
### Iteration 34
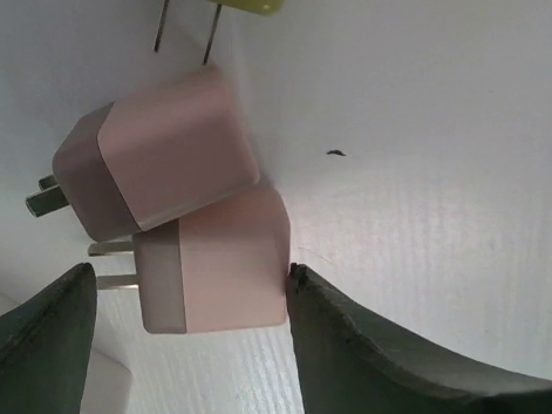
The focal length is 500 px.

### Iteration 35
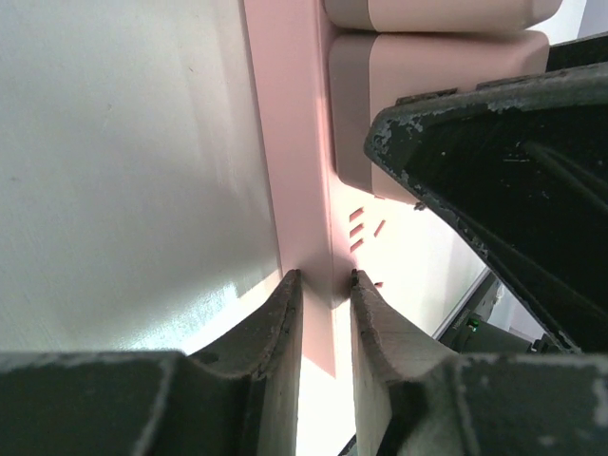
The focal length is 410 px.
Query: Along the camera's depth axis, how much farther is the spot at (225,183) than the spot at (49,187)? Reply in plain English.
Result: Close to 35 mm.
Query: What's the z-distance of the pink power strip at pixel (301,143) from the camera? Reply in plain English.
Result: 118 mm or so.
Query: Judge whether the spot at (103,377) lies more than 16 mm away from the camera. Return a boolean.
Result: True
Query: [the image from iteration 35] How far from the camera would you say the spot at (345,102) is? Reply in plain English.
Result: Looks like 104 mm.
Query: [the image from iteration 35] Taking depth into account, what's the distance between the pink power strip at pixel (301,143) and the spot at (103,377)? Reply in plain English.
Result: About 93 mm, straight-line.
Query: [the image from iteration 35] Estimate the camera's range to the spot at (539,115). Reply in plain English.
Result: 69 mm from the camera.
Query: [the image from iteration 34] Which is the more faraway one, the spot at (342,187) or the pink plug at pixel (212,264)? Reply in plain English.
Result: The spot at (342,187), it's more distant.
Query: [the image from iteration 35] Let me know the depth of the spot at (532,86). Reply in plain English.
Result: 68 mm.
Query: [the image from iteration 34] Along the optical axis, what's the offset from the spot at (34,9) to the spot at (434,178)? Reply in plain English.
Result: 39 mm.
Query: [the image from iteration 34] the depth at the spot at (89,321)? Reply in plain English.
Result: The camera is 129 mm from the spot at (89,321).
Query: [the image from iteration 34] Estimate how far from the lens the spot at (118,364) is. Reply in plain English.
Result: The spot at (118,364) sits about 191 mm away.
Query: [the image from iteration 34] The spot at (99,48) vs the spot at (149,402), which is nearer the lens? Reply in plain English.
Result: The spot at (99,48) is in front.
